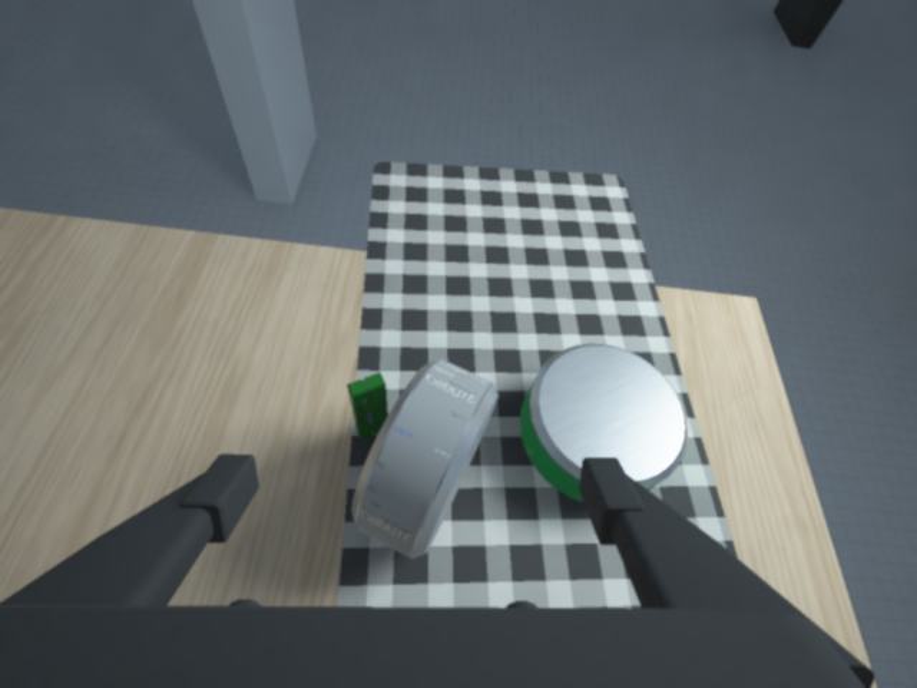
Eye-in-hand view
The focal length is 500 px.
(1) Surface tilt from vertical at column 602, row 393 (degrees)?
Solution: 90
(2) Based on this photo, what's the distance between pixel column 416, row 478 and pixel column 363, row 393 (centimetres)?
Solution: 5.7
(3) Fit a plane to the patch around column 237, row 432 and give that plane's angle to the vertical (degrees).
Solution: 90
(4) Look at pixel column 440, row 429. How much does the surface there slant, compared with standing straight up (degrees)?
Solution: 86
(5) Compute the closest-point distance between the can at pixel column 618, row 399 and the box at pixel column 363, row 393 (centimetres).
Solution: 7.4
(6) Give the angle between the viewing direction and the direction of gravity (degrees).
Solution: 32
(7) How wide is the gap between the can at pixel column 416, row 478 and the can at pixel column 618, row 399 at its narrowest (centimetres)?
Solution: 2.1
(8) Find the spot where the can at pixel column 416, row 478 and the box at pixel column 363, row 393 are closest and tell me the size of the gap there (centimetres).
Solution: 1.4
